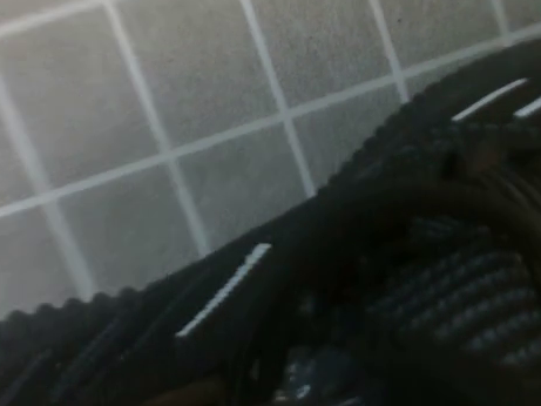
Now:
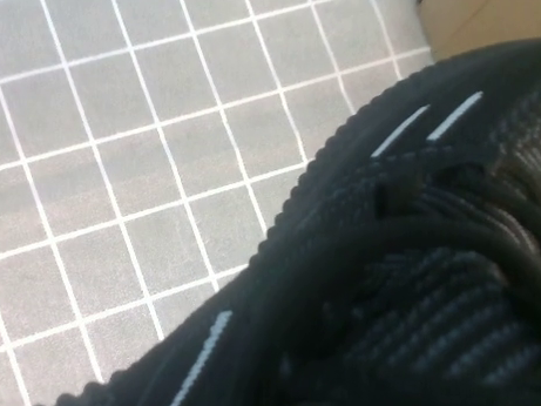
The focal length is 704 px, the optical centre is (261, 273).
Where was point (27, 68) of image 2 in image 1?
out of view
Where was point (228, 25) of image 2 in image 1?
out of view
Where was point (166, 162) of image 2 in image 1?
out of view
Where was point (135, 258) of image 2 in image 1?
[19, 119]
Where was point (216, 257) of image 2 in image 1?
[175, 117]
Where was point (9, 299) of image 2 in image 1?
out of view
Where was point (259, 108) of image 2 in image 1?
out of view
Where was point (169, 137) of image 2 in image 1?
out of view
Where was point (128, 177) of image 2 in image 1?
out of view
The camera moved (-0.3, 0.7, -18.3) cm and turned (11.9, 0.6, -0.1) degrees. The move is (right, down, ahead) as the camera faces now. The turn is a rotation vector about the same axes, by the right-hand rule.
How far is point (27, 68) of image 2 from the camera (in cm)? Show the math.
In image 1: out of view, so can't triangulate
Depth by eye ~ 40.3 cm
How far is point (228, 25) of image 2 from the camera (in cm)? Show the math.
In image 1: out of view, so can't triangulate
Depth by eye ~ 43.1 cm
